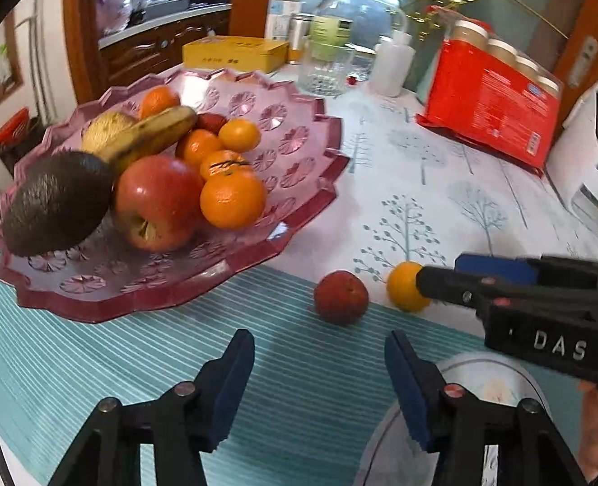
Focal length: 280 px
The surface at (429, 233) to the red package at pixel (489, 95), how far (inches)? A rough figure will do.
approx. 11 inches

Of the yellow box at pixel (234, 53) and the small red fruit at pixel (341, 297), which is a longer way from the camera?
the yellow box

distance from camera to the small orange at pixel (404, 286) (inches)? A rough figure will do.
approx. 7 inches

So how far is the small red fruit at pixel (341, 297) from the small orange at pixel (404, 286) (inches)? A rough figure will do.
approx. 2 inches

what depth is the red apple at pixel (157, 203) at
Measure in inches. A rough figure will do.
approx. 6 inches

Quick one: depth of the red package at pixel (489, 95) (inches)? A rough figure will do.
approx. 12 inches

How far from the camera would you say the surface at (384, 303) is (inches)? A rough figure will do.
approx. 7 inches

From this vantage point, how far off is the surface at (450, 360) (inches)? A rough figure will do.
approx. 7 inches

